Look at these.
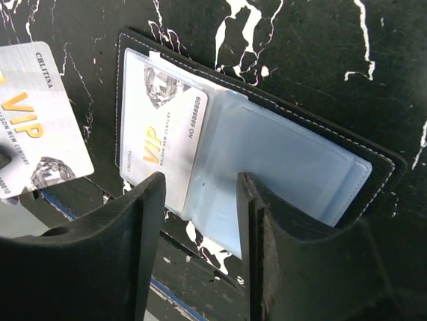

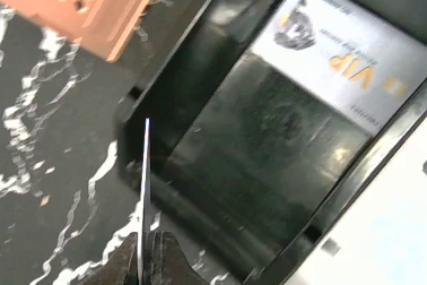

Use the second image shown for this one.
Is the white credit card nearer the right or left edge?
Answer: Right.
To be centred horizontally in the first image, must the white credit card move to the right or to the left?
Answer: Right.
